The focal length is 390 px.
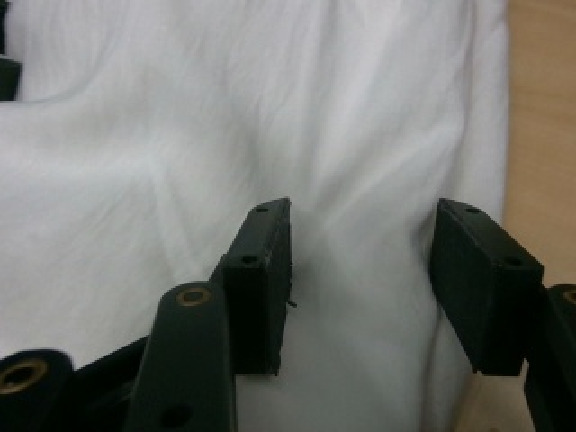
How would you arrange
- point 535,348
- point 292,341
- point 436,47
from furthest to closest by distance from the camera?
point 436,47, point 292,341, point 535,348

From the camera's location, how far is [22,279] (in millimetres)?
102

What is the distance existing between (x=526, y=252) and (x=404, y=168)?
0.040m

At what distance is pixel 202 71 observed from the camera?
130 millimetres

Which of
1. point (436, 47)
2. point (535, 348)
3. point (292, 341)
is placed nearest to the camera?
point (535, 348)

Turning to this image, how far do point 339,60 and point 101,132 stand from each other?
0.253 feet

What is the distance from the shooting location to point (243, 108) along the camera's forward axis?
12.0 cm

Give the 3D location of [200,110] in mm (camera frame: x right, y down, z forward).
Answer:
(-26, -32, 121)

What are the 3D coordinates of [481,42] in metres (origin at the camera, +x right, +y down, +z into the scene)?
(0.067, -0.060, 0.130)

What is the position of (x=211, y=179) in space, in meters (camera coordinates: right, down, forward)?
(-0.020, -0.010, 0.108)

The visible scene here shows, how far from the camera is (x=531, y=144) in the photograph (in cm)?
12.6

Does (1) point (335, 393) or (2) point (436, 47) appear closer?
(1) point (335, 393)

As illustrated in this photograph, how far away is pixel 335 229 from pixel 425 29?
8.1 cm

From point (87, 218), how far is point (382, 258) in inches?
3.02

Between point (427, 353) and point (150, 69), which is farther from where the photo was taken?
point (150, 69)

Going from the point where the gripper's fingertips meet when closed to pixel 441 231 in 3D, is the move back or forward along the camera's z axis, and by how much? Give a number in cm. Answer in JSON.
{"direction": "back", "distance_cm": 2.7}

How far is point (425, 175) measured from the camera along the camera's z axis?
0.317 ft

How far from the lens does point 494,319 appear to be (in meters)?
0.064

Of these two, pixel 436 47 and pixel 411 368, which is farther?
pixel 436 47

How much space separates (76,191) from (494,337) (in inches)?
4.24

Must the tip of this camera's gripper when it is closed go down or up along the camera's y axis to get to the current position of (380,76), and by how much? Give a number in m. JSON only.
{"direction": "up", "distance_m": 0.049}

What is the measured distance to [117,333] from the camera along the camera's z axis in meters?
0.096

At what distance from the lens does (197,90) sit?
12.6 cm

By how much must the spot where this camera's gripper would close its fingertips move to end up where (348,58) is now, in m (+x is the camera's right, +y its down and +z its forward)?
(0.000, -0.057, 0.014)

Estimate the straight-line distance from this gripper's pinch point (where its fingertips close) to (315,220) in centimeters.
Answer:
1.8

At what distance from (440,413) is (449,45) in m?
0.105

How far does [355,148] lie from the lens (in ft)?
0.339
